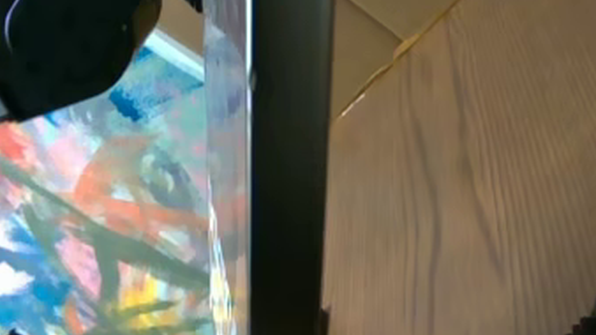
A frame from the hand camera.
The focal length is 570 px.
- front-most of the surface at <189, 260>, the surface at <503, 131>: The surface at <503, 131>
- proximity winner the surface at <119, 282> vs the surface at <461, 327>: The surface at <461, 327>
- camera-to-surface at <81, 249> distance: 1179 mm
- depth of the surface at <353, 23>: 787 mm
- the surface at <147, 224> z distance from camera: 1110 mm
